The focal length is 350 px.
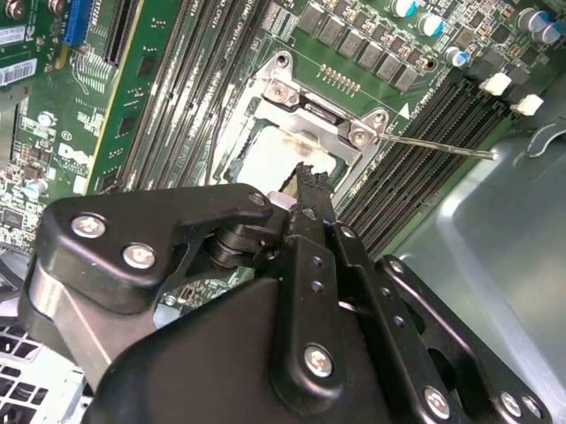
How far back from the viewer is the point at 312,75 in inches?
6.52

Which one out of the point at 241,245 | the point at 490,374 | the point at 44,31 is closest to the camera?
the point at 490,374

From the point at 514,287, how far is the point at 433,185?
7.0 cm

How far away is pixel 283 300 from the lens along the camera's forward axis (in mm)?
77

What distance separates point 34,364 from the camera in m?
0.244

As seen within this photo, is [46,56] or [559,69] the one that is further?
[559,69]

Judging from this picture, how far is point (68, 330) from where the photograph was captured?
0.067 metres

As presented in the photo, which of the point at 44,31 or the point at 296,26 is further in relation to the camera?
the point at 296,26

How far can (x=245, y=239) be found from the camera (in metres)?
0.108

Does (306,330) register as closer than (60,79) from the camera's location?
Yes

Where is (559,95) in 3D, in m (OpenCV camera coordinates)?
(0.131, -0.054, 0.163)

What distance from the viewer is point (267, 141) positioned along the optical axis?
0.177 m

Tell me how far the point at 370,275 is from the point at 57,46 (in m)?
0.155

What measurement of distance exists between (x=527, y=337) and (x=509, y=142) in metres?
0.099

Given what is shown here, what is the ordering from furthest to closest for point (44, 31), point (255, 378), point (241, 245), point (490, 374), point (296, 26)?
point (296, 26)
point (44, 31)
point (241, 245)
point (490, 374)
point (255, 378)

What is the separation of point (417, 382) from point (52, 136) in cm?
20.2

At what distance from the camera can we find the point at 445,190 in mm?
199

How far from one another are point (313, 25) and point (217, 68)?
0.048 meters

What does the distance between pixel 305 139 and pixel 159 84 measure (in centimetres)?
7.5

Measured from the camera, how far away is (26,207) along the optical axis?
21.0 centimetres

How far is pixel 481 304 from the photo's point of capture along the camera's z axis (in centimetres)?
15.7

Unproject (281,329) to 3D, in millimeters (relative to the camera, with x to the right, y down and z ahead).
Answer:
(0, 23, 68)

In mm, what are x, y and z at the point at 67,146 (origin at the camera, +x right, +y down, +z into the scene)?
(-115, -35, 187)
